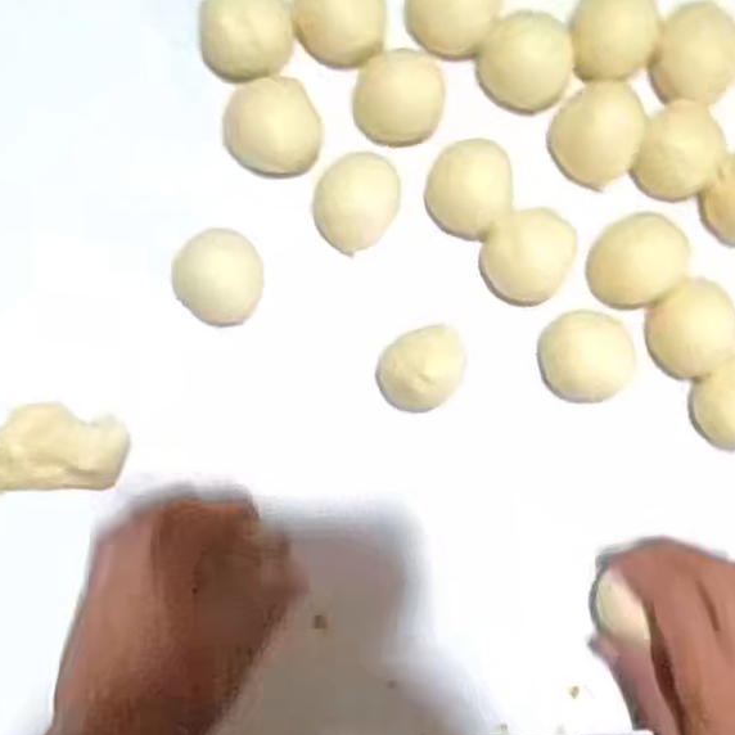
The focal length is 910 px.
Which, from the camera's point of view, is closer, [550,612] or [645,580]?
[645,580]

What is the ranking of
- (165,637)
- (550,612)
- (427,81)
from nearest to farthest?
(165,637), (427,81), (550,612)

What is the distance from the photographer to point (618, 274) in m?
0.47

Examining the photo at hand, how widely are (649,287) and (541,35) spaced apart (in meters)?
0.14

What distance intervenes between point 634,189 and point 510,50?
0.311ft

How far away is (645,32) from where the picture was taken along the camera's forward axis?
468mm

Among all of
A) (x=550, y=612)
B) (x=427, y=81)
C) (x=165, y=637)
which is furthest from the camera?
(x=550, y=612)

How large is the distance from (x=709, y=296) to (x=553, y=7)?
0.17 meters

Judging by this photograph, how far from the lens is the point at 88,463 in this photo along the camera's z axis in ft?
1.44

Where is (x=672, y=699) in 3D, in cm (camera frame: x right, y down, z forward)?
(14.6, 15.9, 43.0)

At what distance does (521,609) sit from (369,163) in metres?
0.28

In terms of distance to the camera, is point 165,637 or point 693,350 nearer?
point 165,637

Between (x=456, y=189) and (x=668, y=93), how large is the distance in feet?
0.39

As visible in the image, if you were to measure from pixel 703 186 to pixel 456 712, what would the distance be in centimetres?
29.9

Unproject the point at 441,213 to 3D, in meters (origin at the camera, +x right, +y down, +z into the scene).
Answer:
(0.038, -0.078, 0.472)

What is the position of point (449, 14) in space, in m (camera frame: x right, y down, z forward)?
(0.041, -0.177, 0.470)

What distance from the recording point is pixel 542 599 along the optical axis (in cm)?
54.2

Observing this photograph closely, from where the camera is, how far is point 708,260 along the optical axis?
1.569ft

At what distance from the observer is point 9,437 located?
1.454 feet

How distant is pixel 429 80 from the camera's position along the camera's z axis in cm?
45.1

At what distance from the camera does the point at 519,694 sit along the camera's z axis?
0.51m

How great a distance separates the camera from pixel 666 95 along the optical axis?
1.559 ft

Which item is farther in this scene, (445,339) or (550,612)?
(550,612)
